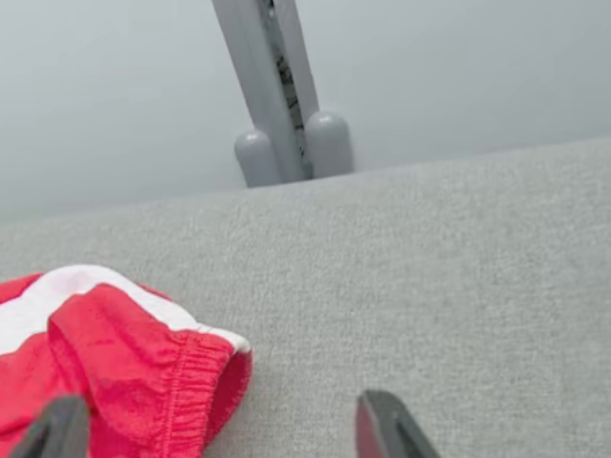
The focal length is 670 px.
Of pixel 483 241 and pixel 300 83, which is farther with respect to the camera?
pixel 300 83

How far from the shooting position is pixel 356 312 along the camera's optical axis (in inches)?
11.94

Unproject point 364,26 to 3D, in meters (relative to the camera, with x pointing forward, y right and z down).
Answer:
(0.614, 0.046, -0.168)

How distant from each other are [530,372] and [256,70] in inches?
17.63

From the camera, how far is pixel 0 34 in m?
0.623

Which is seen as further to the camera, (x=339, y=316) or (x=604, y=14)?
(x=604, y=14)

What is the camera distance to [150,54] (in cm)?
63.0

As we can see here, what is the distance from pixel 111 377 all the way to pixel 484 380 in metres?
0.143

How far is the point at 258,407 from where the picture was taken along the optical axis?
10.65 inches

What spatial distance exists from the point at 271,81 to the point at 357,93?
0.263ft

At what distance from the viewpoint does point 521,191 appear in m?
0.355

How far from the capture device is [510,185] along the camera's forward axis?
36.2 cm

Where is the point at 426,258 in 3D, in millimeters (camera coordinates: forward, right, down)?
(325, 56, 15)

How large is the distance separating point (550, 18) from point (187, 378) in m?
0.481

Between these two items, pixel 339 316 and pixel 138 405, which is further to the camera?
pixel 339 316

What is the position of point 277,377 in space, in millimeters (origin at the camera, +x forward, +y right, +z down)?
(281, -12, 63)

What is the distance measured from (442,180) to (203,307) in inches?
5.87

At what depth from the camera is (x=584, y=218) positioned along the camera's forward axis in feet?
1.067

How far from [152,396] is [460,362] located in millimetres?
123

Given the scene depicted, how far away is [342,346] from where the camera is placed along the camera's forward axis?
11.33 inches

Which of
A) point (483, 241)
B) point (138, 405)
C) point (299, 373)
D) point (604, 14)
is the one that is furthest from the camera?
point (604, 14)

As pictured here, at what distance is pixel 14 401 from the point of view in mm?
263

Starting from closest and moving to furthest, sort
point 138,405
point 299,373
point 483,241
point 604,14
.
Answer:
point 138,405, point 299,373, point 483,241, point 604,14
